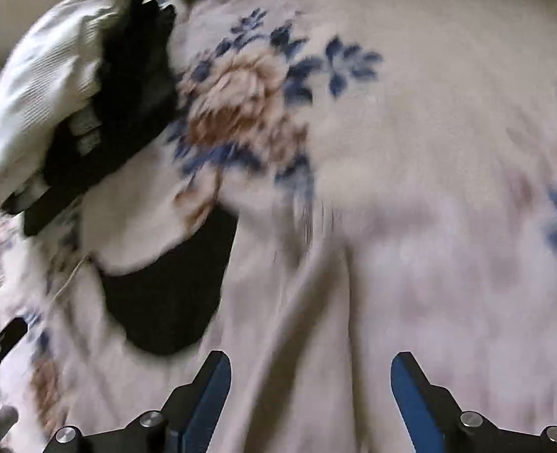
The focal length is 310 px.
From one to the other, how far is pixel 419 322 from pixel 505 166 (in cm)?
11.7

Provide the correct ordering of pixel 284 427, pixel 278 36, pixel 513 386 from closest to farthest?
1. pixel 513 386
2. pixel 284 427
3. pixel 278 36

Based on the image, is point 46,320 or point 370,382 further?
point 46,320

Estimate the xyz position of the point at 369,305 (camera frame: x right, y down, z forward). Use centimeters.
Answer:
(5.5, 4.7, 17.9)

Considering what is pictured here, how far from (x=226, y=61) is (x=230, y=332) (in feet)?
0.816

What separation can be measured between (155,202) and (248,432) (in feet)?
0.693

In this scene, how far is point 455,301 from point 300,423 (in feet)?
0.418

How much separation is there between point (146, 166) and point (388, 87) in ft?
0.769

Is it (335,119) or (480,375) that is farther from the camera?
(335,119)

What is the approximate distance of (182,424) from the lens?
0.229 feet

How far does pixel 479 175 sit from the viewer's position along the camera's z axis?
0.167m

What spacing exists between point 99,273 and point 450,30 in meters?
0.398

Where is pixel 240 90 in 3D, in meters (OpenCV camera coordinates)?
(-0.035, -0.122, 0.259)

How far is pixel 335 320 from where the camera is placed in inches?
7.30

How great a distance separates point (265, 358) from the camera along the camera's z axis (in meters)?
0.195

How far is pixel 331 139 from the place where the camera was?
214 mm

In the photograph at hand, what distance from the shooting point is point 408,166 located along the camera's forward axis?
0.188 metres

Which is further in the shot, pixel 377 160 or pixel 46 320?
pixel 46 320

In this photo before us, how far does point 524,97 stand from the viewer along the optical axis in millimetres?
157

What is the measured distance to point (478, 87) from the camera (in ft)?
0.565

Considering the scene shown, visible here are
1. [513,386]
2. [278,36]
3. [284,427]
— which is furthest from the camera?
[278,36]

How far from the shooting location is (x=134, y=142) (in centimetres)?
29.8

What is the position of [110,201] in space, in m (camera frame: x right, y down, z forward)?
(-0.186, -0.033, 0.311)
